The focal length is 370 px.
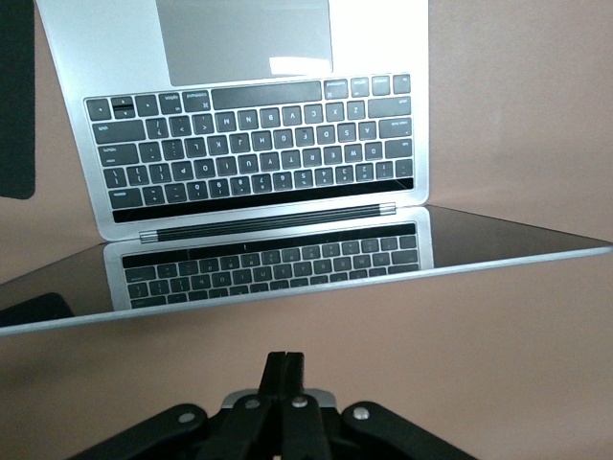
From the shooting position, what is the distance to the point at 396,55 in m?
0.317

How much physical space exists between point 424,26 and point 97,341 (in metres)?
0.415

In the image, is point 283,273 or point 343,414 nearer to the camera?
point 343,414

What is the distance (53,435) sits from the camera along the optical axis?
14.76 inches

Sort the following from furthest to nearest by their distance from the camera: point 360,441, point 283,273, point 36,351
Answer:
point 36,351 > point 283,273 > point 360,441

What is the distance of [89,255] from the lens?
12.29 inches

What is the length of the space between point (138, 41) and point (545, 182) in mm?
394

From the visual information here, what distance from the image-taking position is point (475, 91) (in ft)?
1.112

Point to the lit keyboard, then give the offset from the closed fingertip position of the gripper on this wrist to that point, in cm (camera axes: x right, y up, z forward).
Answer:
(253,143), offset (-3.8, 14.0, 15.5)

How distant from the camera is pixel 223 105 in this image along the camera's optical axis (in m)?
0.308

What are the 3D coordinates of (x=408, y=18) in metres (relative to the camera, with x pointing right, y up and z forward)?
(0.083, 0.182, 0.310)

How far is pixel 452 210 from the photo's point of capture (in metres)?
0.350

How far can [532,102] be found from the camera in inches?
13.70

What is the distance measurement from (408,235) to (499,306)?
185 mm

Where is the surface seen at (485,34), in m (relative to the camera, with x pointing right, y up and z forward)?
(0.156, 0.177, 0.326)

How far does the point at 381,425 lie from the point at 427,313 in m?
0.312

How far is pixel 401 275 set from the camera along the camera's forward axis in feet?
0.670

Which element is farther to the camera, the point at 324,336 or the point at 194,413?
the point at 324,336
